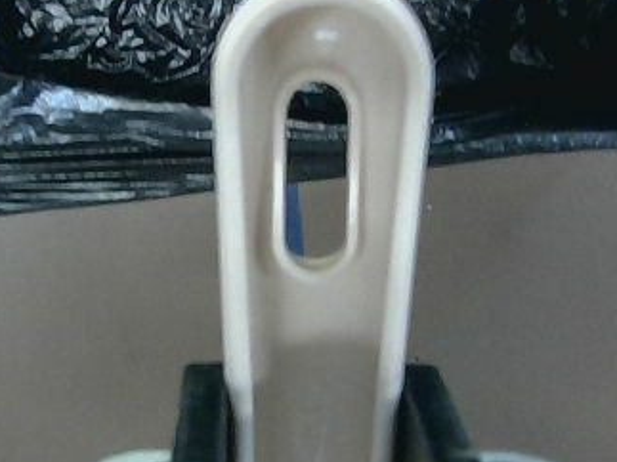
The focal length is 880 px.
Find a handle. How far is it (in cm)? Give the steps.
Position in the image: (314, 327)
Edge pixels: (223, 299), (407, 315)
Size in the image = √((407 − 223)² + (315 − 299)²) = 185 px
True size ≈ 3.0 cm
Depth = focal length × true size ÷ size in the image = 880 × 3.0 ÷ 185 = 14.3 cm
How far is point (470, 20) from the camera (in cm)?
34.2
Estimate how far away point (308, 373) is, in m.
0.156
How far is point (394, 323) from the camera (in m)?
0.144
